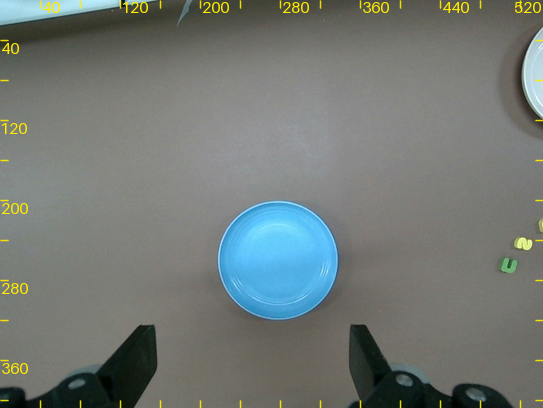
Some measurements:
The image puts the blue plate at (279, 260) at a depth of 55.9 centimeters.
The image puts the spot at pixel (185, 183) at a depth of 56.4 centimeters.
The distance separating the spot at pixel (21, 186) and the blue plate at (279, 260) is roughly 46.9 centimeters.
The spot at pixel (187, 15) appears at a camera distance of 55.3 centimeters.
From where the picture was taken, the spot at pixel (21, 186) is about 57.0 centimeters away.
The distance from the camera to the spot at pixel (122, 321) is 57.5 centimeters.
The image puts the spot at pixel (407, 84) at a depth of 54.9 centimeters.
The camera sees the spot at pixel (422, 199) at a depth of 55.6 centimeters.
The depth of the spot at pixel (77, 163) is 56.6 centimeters.
